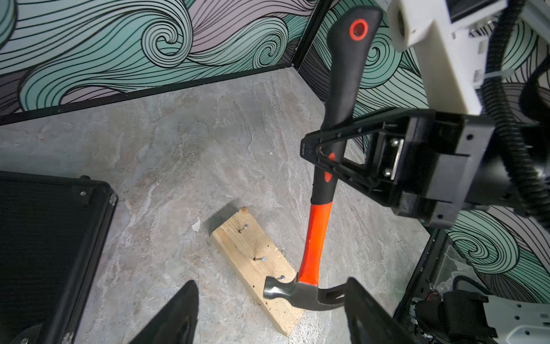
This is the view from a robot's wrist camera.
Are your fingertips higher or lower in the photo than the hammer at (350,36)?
The fingertips are lower in the photo.

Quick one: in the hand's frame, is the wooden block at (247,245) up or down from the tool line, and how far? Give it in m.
The gripper should go 0.173 m down.

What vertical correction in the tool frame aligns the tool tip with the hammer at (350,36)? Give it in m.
Shift 0.110 m up.

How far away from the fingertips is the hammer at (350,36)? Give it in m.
Around 0.164 m, I'd say.

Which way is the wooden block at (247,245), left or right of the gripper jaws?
From what I can see, left.

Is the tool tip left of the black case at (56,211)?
nope

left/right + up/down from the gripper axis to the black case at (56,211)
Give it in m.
Move 0.294 m left and 0.071 m down.

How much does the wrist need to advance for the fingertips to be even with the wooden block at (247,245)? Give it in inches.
I'd say 7.6 in.

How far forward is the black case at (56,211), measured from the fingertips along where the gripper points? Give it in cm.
Still 15.1 cm.

